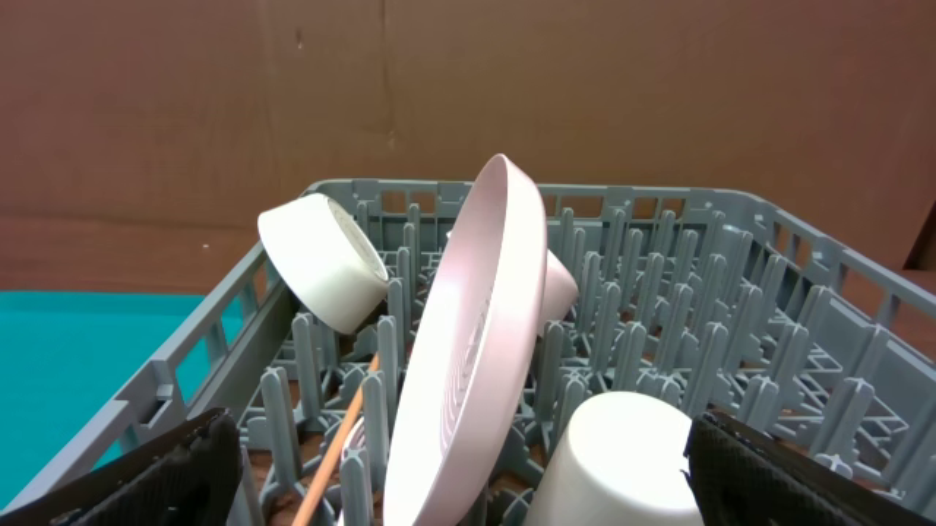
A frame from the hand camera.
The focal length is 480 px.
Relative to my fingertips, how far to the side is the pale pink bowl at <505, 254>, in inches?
0.5 in right to line up with the pale pink bowl at <505, 254>.
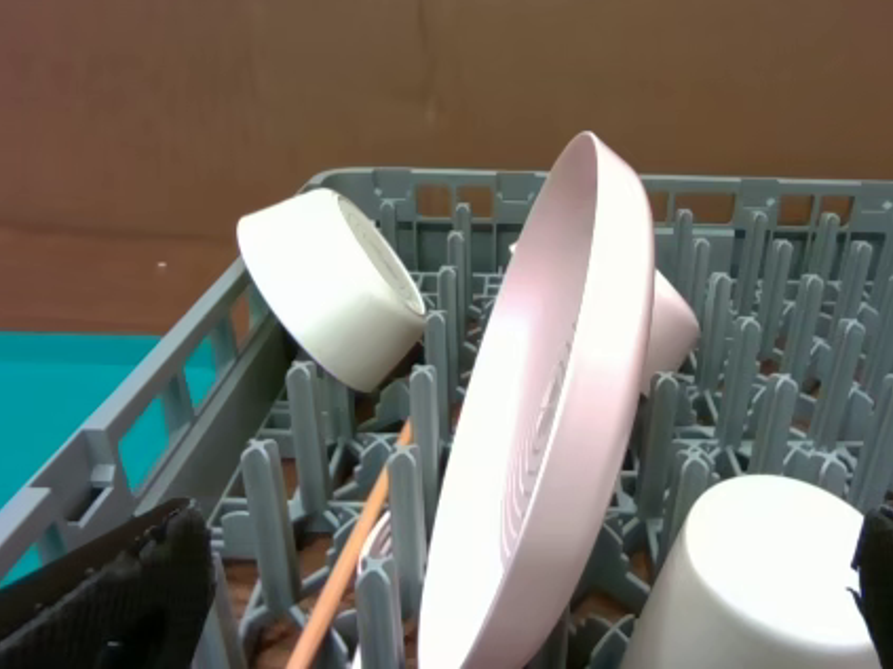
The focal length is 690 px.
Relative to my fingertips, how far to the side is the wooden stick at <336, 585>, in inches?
2.9 in left to line up with the wooden stick at <336, 585>.
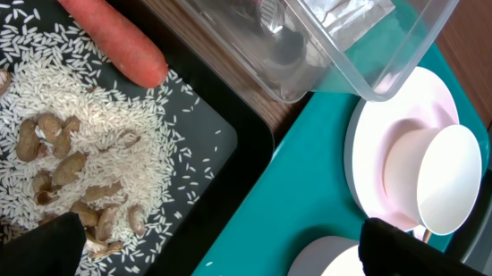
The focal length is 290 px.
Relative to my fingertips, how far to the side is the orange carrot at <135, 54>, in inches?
2.2 in left to line up with the orange carrot at <135, 54>.
